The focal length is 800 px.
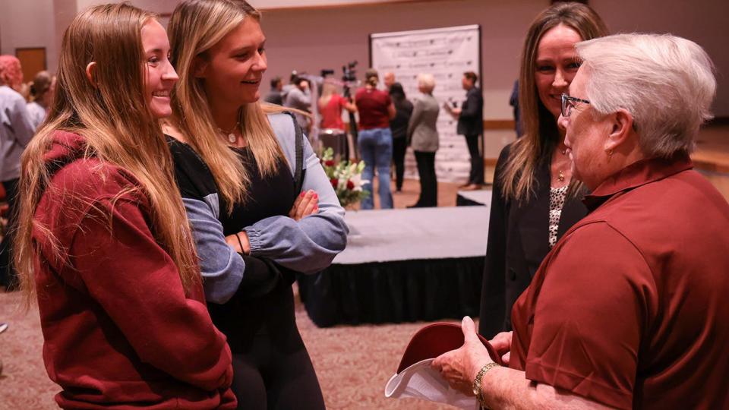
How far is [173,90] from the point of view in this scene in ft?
6.06

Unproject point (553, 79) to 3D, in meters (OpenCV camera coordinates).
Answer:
(0.47, -0.31, 2.00)

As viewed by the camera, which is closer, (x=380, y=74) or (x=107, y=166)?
(x=107, y=166)

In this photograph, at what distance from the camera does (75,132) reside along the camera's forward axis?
1.37 meters

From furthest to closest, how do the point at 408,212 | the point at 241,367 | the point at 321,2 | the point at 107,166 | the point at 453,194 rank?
the point at 321,2
the point at 453,194
the point at 408,212
the point at 241,367
the point at 107,166

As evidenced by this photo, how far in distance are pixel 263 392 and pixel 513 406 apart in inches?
26.2

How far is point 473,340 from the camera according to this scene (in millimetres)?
1466

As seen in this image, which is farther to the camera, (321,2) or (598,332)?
(321,2)

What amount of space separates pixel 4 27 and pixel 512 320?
14.1 meters

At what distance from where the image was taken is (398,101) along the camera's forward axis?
961 centimetres

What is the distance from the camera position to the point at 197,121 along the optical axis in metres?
1.83

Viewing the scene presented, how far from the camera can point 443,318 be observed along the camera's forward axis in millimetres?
4945

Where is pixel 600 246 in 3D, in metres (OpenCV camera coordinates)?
(0.33, 0.06, 1.12)

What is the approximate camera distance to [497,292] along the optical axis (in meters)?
2.19

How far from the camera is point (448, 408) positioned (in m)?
3.67

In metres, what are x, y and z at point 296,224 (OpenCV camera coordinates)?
(-0.16, 0.04, 1.86)

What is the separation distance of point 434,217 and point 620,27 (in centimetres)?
764

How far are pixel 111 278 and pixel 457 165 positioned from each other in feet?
33.3

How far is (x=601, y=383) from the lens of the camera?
110cm

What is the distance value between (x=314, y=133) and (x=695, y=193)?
748 cm

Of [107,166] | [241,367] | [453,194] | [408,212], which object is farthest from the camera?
[453,194]

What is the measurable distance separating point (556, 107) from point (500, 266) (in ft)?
1.51

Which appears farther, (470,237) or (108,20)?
(470,237)
